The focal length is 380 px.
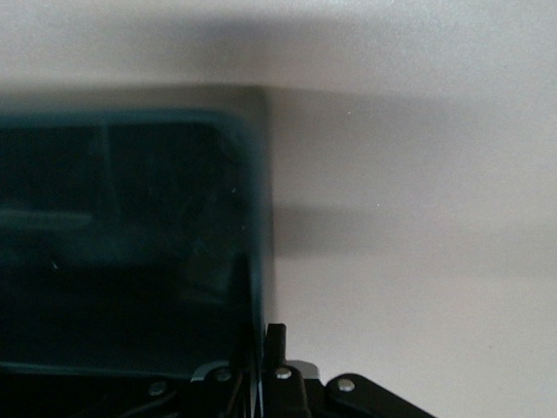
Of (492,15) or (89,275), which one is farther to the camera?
(89,275)

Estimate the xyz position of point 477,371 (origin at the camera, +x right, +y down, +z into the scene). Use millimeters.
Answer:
(141, 116, 262)

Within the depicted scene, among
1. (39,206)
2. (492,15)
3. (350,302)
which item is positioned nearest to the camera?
(492,15)

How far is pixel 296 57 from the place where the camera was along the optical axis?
184mm

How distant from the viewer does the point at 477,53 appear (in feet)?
0.576

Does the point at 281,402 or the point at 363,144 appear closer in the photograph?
the point at 281,402

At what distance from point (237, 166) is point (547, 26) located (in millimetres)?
159

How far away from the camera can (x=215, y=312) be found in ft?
0.715

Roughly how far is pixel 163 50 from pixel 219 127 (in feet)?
0.159

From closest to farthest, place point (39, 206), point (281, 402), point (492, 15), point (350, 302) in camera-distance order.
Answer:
1. point (281, 402)
2. point (492, 15)
3. point (39, 206)
4. point (350, 302)

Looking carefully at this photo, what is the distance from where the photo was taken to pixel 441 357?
25.9 cm

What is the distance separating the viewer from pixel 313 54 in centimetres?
18.3

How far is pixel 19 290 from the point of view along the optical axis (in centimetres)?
21.5

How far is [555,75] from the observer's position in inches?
6.94

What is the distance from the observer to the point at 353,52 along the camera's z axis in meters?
0.181

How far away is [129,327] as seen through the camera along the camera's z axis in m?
0.222

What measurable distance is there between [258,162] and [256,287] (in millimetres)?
69

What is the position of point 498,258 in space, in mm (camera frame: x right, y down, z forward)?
(133, 30, 223)

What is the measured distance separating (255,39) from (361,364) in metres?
0.225

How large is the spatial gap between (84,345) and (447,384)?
248 mm

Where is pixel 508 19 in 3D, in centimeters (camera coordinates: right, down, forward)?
(10.6, -8.7, 16.8)

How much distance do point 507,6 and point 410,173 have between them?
88mm

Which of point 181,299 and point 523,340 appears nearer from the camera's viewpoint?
point 181,299
